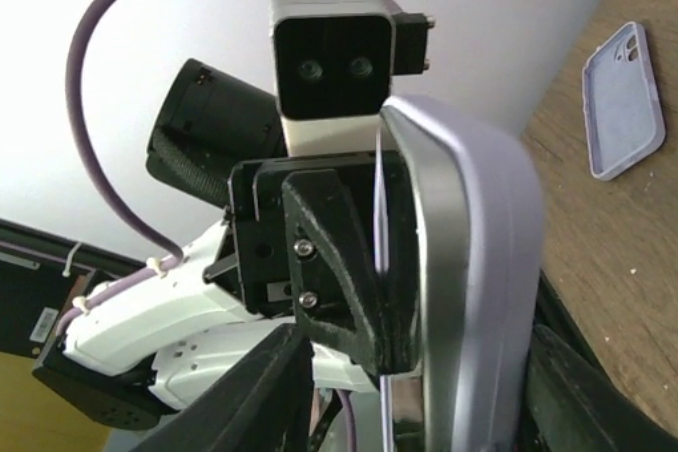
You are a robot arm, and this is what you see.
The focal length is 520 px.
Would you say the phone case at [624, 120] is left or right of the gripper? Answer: Right.
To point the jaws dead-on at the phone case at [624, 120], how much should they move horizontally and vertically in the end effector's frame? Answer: Right by 18.7 cm, then down by 8.4 cm.
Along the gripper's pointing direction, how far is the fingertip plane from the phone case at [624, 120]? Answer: Approx. 36.1 cm.
